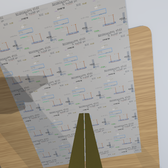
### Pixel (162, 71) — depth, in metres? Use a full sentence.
The z-distance from the camera to pixel (162, 71) is 0.224 m.

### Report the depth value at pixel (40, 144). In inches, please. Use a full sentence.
The z-distance from the camera to pixel (40, 144) is 10.5 in.

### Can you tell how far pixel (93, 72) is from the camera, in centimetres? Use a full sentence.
Pixel (93, 72) has a depth from the camera of 22.0 cm.

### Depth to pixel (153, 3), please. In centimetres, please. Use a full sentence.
From the viewpoint of this photo, pixel (153, 3) is 19.2 cm away.

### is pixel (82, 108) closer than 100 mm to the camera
no

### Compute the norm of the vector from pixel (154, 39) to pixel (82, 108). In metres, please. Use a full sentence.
Measured in 3D, the distance from pixel (154, 39) to pixel (82, 108) is 0.160 m.

